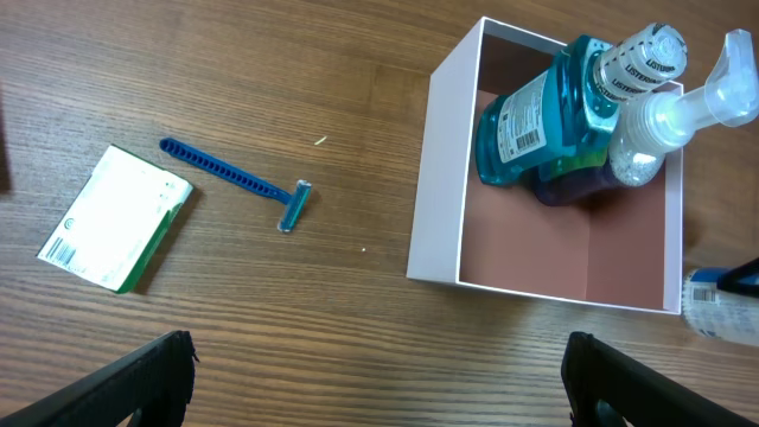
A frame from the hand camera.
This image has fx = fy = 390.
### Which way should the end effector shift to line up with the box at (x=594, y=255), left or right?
right

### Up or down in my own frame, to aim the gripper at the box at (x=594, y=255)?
down

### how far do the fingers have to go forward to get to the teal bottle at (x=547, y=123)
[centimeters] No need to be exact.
19 cm

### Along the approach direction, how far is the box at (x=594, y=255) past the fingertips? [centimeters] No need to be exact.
25 cm

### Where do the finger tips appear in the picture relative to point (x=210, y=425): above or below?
above

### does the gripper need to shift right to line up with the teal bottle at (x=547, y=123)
yes

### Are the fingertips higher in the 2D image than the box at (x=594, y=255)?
no

